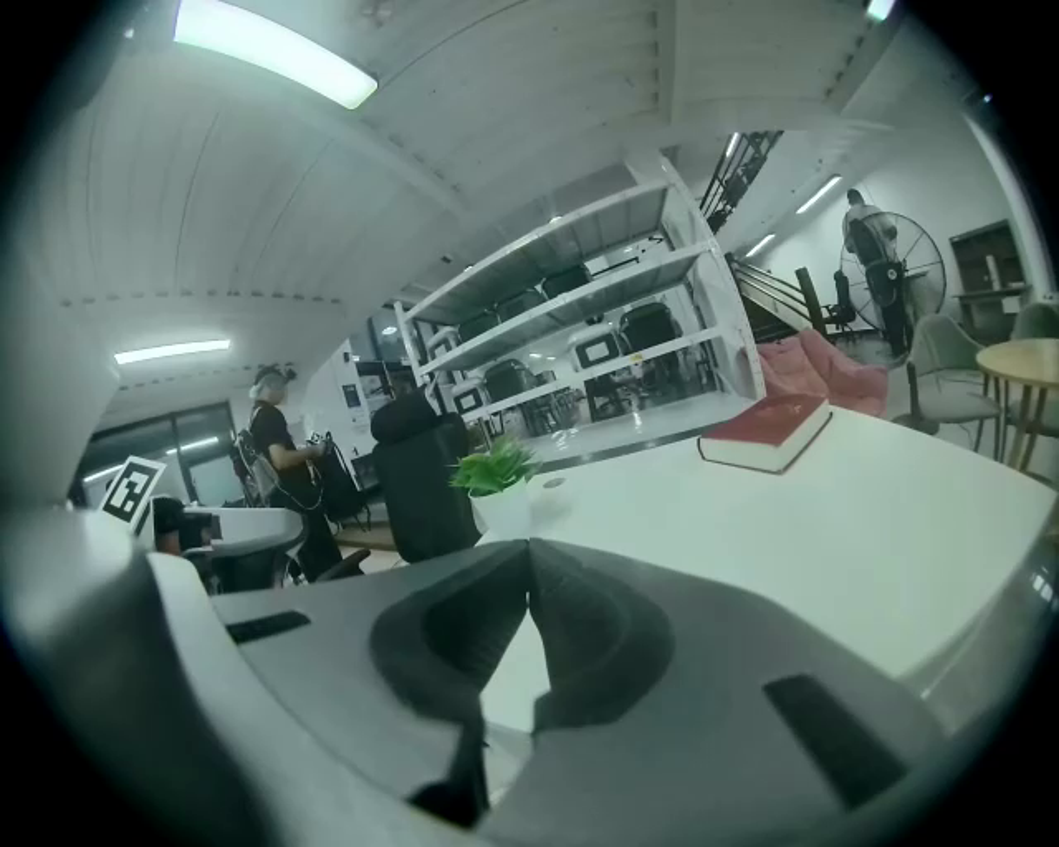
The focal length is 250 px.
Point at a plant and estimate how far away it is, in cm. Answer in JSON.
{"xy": [490, 472], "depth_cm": 39.8}
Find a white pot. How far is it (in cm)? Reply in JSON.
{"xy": [505, 513], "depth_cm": 40.7}
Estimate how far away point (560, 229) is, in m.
1.16
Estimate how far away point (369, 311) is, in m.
2.75
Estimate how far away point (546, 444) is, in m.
1.79
